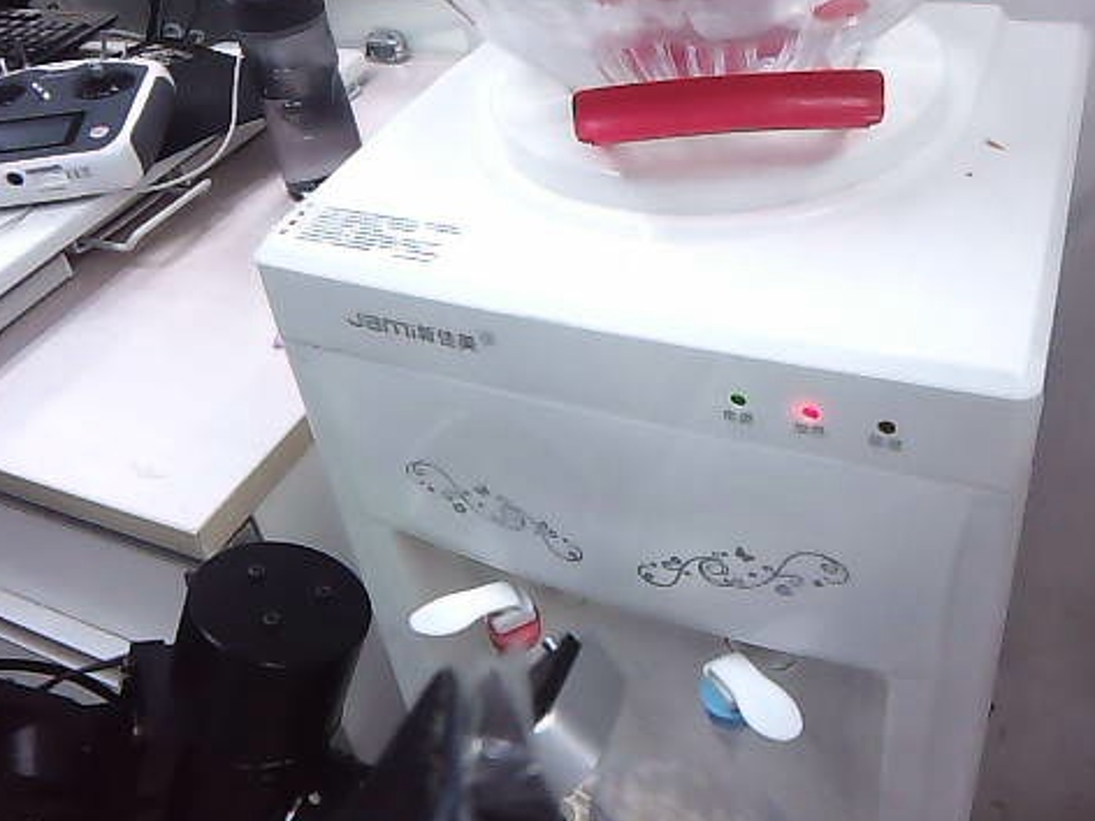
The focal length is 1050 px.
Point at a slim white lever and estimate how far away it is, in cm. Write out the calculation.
Location: (759, 699)
Edges: (717, 659), (794, 736)
Apparent size = √((794 - 717)² + (736 - 659)²) = 109 px
Physical size ≈ 4.3 cm
Depth = focal length · physical size / apparent size = 1050 · 4.3 / 109 = 41.4 cm
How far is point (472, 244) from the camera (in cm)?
41.0
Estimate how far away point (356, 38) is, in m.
1.192
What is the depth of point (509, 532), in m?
0.454
